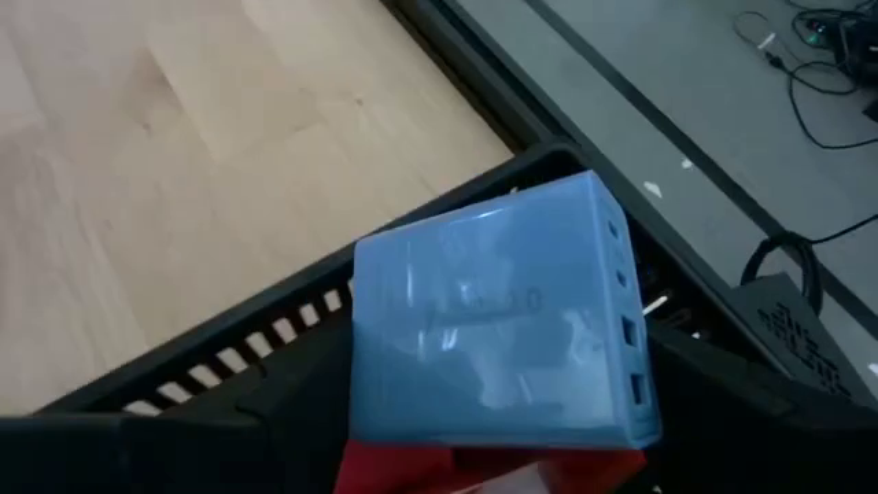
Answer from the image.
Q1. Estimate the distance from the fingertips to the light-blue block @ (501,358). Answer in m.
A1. about 0.032 m

